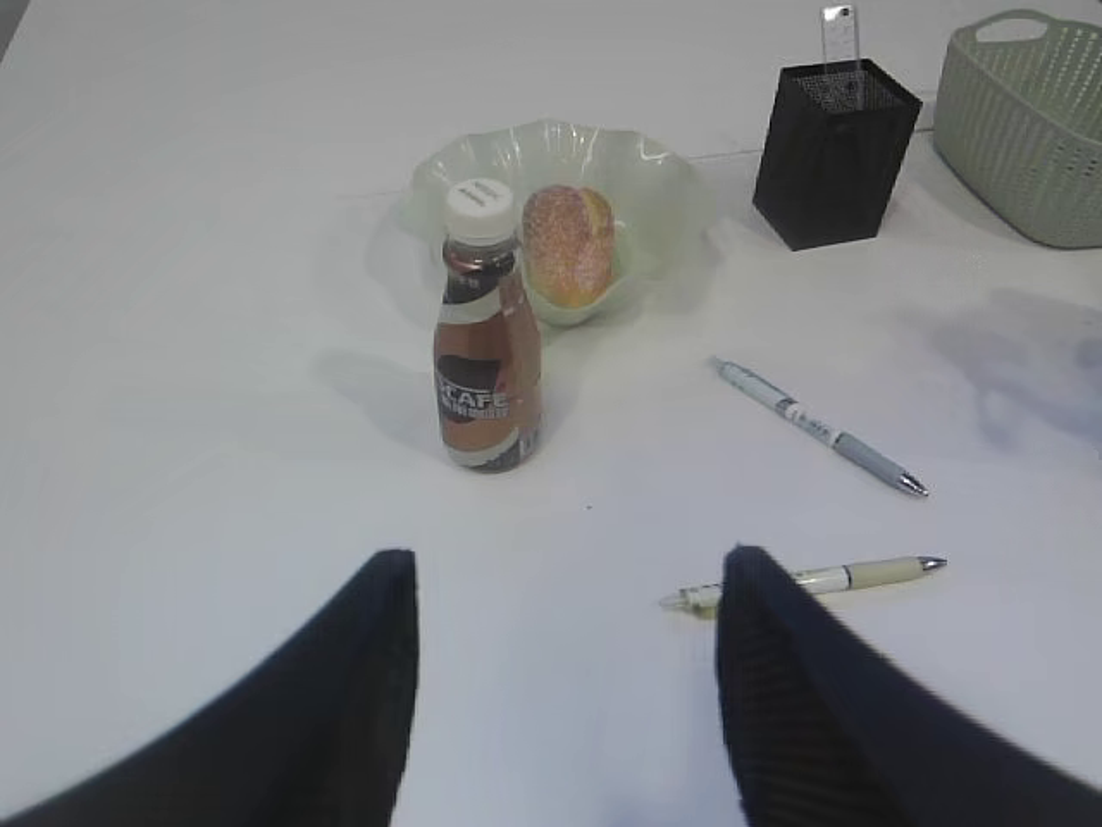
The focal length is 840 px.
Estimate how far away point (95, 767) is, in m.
0.365
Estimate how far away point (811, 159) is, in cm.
58.9
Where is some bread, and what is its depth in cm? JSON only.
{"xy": [569, 231], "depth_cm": 54.7}
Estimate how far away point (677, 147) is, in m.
0.744
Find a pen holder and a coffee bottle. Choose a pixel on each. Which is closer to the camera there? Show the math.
Pen holder: pixel (844, 119), depth ≈ 56.4 cm
Coffee bottle: pixel (488, 335), depth ≈ 41.1 cm
Depths: 41.1 < 56.4
Answer: coffee bottle
